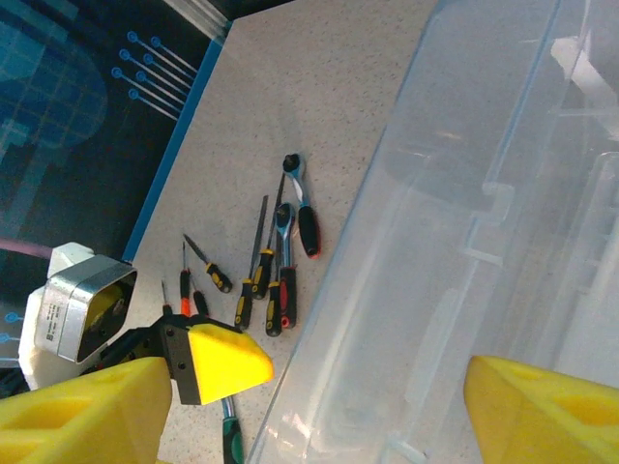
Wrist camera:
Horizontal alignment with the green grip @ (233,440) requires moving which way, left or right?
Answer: Left
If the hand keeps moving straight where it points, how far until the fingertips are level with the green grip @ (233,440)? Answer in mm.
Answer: 196 millimetres
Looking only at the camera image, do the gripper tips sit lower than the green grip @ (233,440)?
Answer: No
